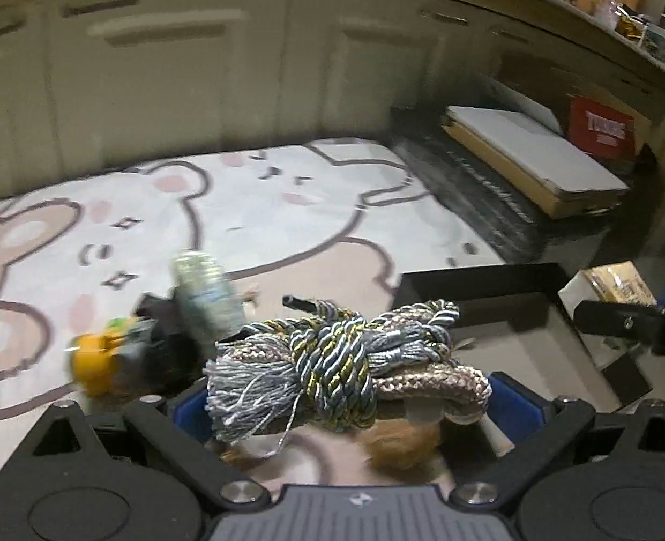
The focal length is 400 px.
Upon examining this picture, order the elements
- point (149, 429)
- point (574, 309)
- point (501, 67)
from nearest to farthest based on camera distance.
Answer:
1. point (149, 429)
2. point (574, 309)
3. point (501, 67)

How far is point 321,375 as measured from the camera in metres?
0.123

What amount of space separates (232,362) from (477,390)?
3.18 inches

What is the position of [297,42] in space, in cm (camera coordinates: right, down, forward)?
(-5.7, -34.2, 52.9)

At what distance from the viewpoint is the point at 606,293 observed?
18.5 centimetres

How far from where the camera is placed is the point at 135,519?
4.8cm

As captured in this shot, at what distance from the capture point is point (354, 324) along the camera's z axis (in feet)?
0.445

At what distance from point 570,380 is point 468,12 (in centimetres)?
62.4

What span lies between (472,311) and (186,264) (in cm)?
27.5

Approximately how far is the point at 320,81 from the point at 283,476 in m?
0.558

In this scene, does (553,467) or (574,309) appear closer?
(553,467)

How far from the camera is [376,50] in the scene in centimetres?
58.3

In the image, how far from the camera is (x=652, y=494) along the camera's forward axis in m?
0.043

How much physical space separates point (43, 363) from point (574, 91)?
1.101 m

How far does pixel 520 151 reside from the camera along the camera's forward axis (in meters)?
0.471

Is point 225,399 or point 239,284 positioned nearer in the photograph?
point 225,399

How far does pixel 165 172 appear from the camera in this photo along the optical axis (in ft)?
1.718

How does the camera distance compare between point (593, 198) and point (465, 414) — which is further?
point (593, 198)

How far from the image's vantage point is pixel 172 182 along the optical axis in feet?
1.674

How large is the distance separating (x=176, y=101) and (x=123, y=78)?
0.294 feet

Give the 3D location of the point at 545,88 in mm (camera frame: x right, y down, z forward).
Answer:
(471, -415, 740)

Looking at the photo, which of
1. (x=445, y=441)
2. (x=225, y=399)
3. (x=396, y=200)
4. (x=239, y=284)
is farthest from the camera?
(x=396, y=200)

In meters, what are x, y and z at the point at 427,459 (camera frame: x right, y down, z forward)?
(0.071, 0.143, 0.273)
